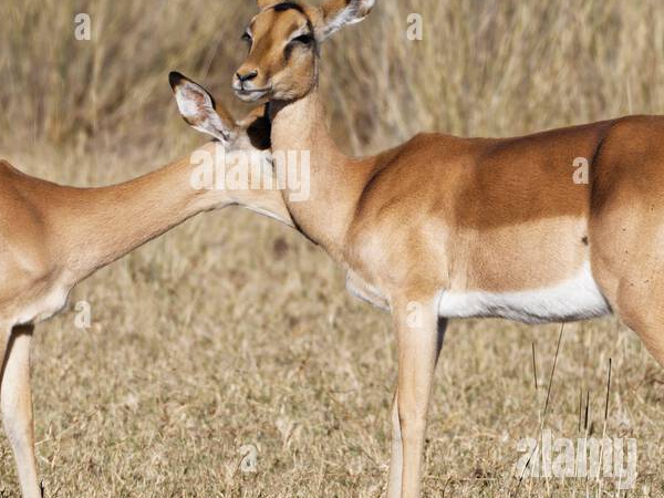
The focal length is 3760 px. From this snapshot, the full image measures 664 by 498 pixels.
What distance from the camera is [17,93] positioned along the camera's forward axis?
21772 mm

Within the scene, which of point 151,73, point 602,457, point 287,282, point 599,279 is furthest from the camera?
point 151,73

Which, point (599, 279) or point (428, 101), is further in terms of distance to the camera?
point (428, 101)

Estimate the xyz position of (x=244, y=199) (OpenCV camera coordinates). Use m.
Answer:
(-0.26, -0.15, 11.27)

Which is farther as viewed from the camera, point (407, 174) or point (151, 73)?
point (151, 73)

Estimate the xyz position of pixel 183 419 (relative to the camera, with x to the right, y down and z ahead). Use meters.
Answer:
(-0.56, 0.64, 14.05)

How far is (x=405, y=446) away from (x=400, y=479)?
0.19 m

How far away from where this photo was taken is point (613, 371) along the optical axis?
49.7ft

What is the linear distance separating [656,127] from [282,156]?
4.65 ft

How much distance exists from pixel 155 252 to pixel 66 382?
3.44 metres

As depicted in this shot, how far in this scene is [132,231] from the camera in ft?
36.7

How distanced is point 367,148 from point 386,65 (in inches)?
25.0

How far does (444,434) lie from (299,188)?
265 cm

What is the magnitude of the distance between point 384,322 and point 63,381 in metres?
2.28

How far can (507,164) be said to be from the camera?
35.2 ft

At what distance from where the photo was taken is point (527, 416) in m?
14.2

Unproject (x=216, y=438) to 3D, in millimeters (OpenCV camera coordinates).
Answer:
(-422, 693, 13726)

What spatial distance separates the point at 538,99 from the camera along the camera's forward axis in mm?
19570

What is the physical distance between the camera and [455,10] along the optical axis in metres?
19.9

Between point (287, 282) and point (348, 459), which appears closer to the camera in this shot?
point (348, 459)

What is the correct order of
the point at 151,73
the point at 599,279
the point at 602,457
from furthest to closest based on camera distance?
the point at 151,73
the point at 602,457
the point at 599,279

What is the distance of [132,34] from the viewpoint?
73.6ft

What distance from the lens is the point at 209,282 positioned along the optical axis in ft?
57.7
